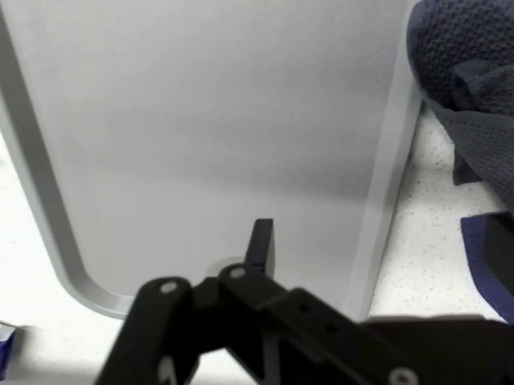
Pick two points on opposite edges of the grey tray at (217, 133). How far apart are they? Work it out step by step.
True size ≈ 30.5 cm
Edge pixels: (13, 159), (407, 159)
Apparent size = 407 - 13 = 394 px
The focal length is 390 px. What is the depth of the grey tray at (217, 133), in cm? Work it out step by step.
Depth = focal length · true size / apparent size = 390 · 30.5 / 394 = 30.2 cm
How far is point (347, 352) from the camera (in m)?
0.076
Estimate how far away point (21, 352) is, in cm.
48.8
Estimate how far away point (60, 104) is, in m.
0.296
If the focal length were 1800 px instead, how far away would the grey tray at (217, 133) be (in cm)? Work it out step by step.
Depth = focal length · true size / apparent size = 1800 · 30.5 / 394 = 139.3 cm
